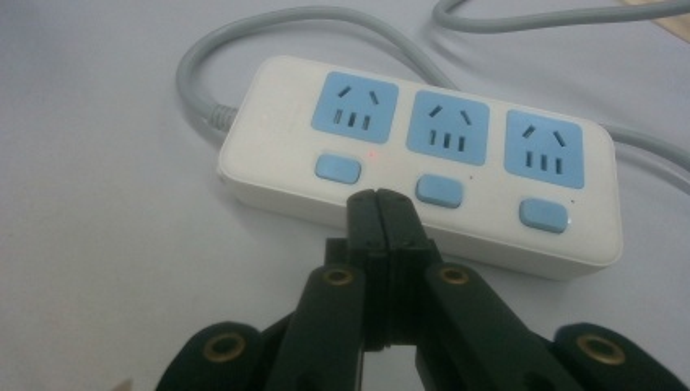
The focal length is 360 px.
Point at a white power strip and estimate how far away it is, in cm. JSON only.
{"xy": [502, 166], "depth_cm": 14.9}
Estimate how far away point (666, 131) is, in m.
0.199
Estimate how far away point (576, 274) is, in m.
0.147
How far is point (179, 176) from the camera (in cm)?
17.5
